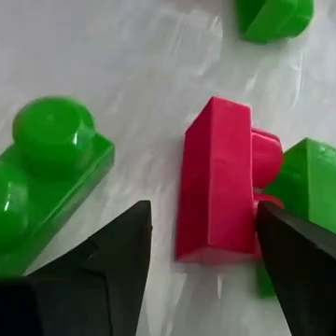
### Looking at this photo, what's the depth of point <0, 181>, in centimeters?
9.1 cm.

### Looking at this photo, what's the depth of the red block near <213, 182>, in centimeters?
10.6 cm.

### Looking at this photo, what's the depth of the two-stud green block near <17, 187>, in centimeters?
9.4 cm.

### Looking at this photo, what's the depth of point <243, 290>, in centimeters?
12.6 cm.

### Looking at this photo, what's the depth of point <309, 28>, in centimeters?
21.7 cm.

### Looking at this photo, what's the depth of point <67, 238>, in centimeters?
12.3 cm.

